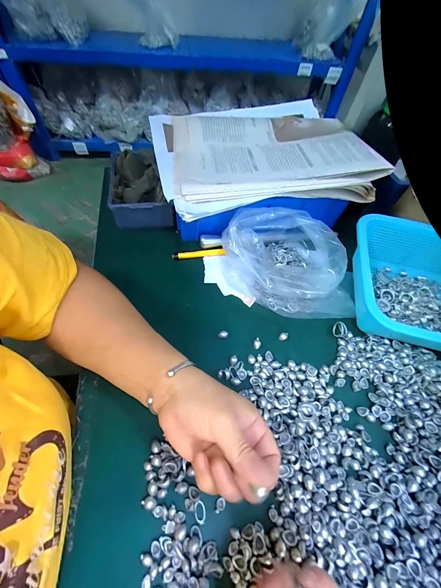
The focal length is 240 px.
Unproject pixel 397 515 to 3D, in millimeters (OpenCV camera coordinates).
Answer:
(170, 213, 233)

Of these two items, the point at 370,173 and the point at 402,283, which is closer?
the point at 370,173

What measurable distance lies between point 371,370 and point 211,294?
9.00 inches

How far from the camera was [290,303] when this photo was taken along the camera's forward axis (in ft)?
1.138

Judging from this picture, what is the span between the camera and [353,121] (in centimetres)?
38.9

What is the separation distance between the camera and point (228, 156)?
34.3 cm

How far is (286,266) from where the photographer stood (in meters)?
0.342

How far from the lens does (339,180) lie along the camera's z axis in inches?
12.26

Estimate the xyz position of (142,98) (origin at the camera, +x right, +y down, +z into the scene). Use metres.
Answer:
(-0.529, -1.334, 1.658)

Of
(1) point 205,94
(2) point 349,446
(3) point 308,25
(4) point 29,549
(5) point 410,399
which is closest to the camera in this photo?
(4) point 29,549

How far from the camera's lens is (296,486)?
0.234 metres

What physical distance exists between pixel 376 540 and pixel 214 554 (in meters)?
0.148

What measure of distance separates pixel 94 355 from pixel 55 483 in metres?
0.100

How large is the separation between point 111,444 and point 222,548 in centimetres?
13.8

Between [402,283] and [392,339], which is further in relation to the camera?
[402,283]

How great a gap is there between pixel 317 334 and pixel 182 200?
0.251 m

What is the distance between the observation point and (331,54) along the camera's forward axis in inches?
49.03

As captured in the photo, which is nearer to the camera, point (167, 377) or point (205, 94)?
point (167, 377)

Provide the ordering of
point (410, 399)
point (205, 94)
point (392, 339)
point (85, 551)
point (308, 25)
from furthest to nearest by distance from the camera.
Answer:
point (205, 94) > point (308, 25) > point (392, 339) > point (410, 399) > point (85, 551)

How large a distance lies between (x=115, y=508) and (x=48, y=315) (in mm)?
188

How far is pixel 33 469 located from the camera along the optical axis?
171 millimetres

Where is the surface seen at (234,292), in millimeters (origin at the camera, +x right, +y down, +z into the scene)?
(20, -2, 357)

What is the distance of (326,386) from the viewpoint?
11.53 inches
